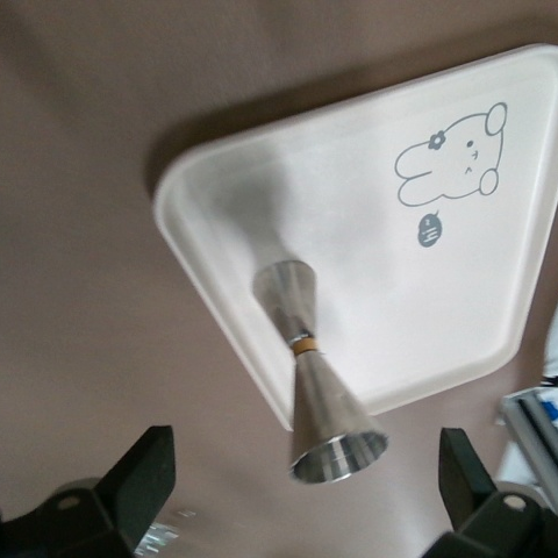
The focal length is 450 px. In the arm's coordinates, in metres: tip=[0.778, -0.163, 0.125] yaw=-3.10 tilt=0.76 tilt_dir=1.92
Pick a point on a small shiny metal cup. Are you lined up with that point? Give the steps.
Small shiny metal cup: pixel (314, 390)
Spot straight below the gripper: (250, 241)
Error right in the picture ≈ 0.012 m
Error up in the picture ≈ -0.021 m
Picture right, in the arm's axes = (cos(yaw), sin(yaw)) = (cos(-3.10), sin(-3.10)) = (-0.999, -0.042)
Picture up, in the arm's axes = (-sin(yaw), cos(yaw)) = (0.042, -0.999)
Move = error right * picture right + error up * picture up = 0.012 * (-0.999, -0.042) + (-0.021) * (0.042, -0.999) = (-0.013, 0.020) m
Goal = tip + move = (0.778, -0.163) + (-0.013, 0.020) = (0.765, -0.143) m
Distance to move = sqrt((-0.013)^2 + 0.020^2) = 0.024 m
Lined up (within 0.02 m)? 0.024 >= 0.02, so no
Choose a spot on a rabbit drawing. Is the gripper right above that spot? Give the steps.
Rabbit drawing: pixel (457, 161)
Spot straight below the gripper: (250, 241)
Error right in the picture ≈ 0.118 m
Error up in the picture ≈ 0.029 m
Picture right, in the arm's axes = (cos(yaw), sin(yaw)) = (cos(-3.10), sin(-3.10)) = (-0.999, -0.042)
Picture up, in the arm's axes = (-sin(yaw), cos(yaw)) = (0.042, -0.999)
Move = error right * picture right + error up * picture up = 0.118 * (-0.999, -0.042) + 0.029 * (0.042, -0.999) = (-0.117, -0.034) m
Goal = tip + move = (0.778, -0.163) + (-0.117, -0.034) = (0.661, -0.197) m
Distance to move = sqrt((-0.117)^2 + (-0.034)^2) = 0.122 m
Lined up (within 0.02 m)? 0.122 >= 0.02, so no
